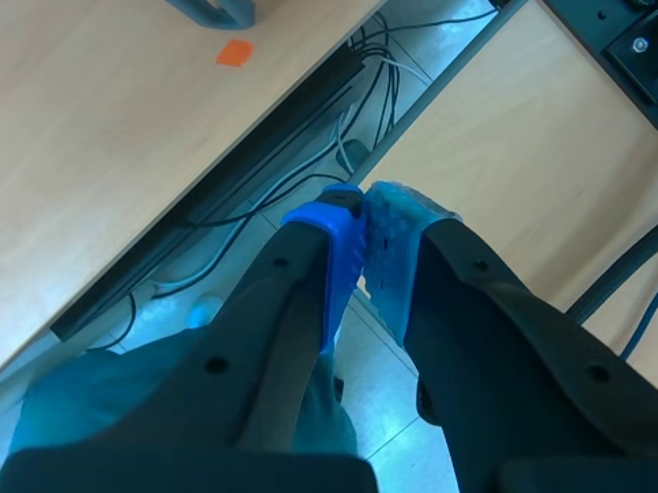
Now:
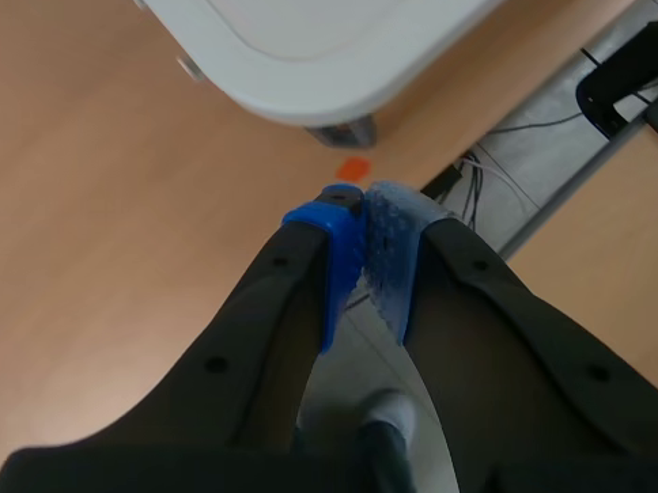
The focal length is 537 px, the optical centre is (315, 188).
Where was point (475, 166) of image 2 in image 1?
[390, 64]
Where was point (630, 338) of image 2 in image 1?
[513, 213]
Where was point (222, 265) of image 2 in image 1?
[102, 163]
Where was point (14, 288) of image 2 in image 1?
out of view
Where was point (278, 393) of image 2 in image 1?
on the gripper
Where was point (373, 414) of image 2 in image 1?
hidden
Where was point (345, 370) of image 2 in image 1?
hidden
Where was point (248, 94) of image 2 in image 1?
out of view
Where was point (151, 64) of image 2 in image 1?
out of view
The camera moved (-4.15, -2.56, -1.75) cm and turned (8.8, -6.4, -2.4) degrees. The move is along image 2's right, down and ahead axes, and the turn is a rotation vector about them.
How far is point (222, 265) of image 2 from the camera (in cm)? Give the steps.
In image 1: (102, 163)
Lens distortion: small
Without the rotation = (102, 163) rotated by (-8.8, 6.4, 2.4) degrees = (168, 238)
Parallax in x = 168 - 222 = -54 px
Pixels from centre = 168 - 315 = -147 px
Depth = (focal length * move right - pixels from centre * move ahead) / parallax = (537 * (-4.15) - (-147) * (-1.75)) / (-54) = (-2228.55 - 257.25) / (-54) = -2485.8 / (-54) = 46.0 cm
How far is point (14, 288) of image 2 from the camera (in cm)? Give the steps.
In image 1: out of view, so can't triangulate
Estimated depth ≈ 48.2 cm
